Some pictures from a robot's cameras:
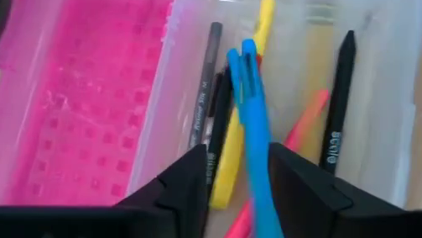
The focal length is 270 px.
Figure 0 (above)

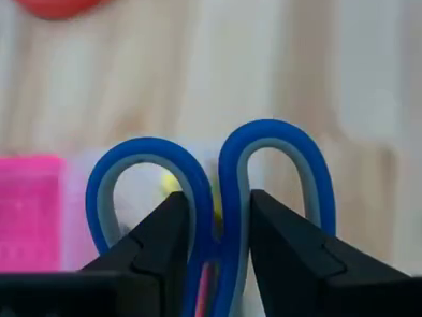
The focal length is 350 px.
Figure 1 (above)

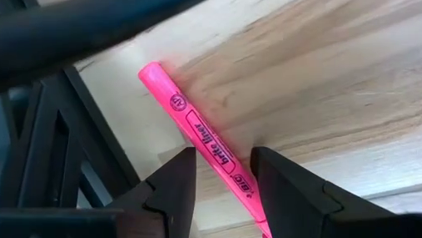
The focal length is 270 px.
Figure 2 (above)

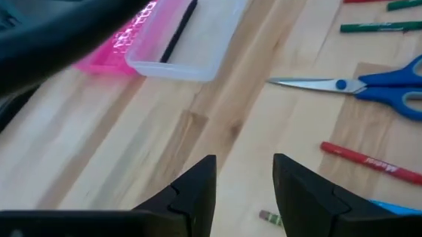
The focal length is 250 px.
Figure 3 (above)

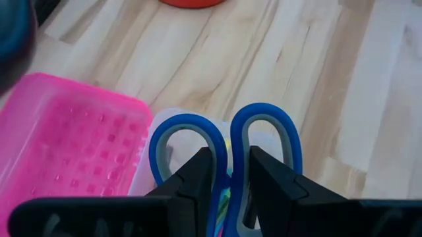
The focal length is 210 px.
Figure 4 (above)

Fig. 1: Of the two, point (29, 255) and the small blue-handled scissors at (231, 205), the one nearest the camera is the small blue-handled scissors at (231, 205).
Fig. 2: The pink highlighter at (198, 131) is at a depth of 9.8 cm.
